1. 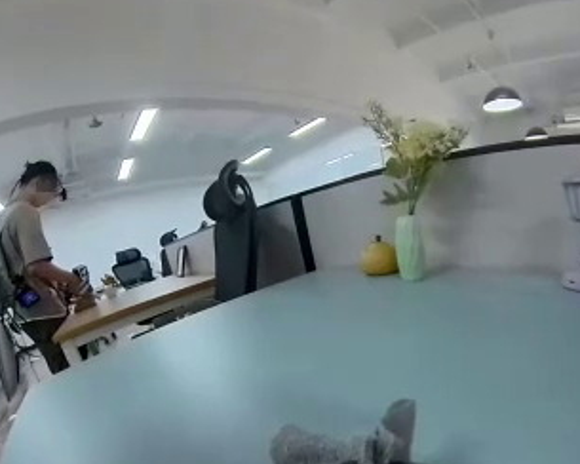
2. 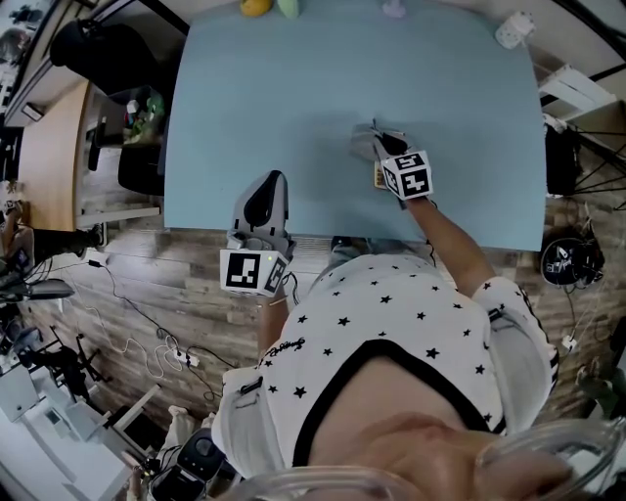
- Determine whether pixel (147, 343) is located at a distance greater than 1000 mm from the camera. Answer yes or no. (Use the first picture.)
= no
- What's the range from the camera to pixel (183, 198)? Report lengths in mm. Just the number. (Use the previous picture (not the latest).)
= 5944
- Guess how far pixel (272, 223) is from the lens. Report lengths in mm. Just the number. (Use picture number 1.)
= 1072
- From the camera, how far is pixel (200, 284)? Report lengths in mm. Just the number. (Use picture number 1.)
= 1313
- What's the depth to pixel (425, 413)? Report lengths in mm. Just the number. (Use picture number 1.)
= 151
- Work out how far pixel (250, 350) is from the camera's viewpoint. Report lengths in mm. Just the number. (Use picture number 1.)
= 352
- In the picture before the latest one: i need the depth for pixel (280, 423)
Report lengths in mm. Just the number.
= 188
